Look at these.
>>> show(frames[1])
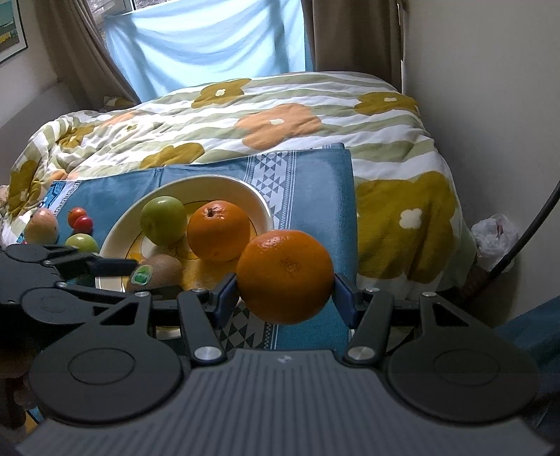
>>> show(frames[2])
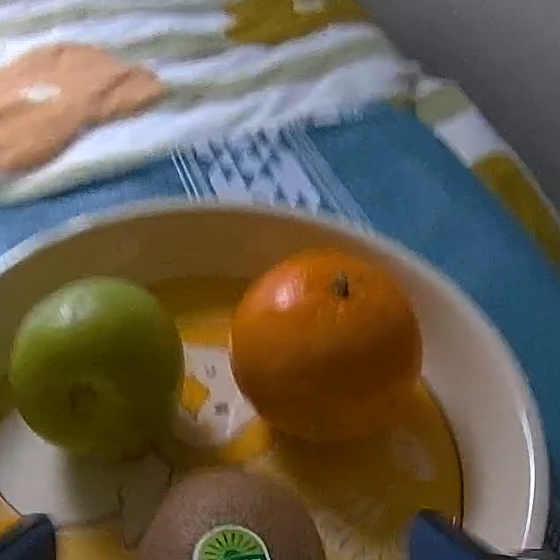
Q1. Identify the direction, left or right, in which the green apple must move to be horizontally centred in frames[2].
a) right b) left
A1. a

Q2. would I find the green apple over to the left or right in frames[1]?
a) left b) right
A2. a

